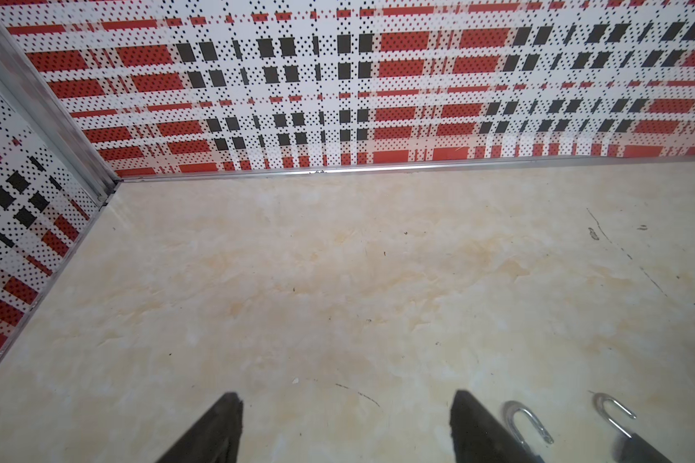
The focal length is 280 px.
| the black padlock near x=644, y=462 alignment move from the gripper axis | right 0.251 m, down 0.167 m |
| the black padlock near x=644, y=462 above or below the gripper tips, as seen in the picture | below |
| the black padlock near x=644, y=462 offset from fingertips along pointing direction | 0.071 m |
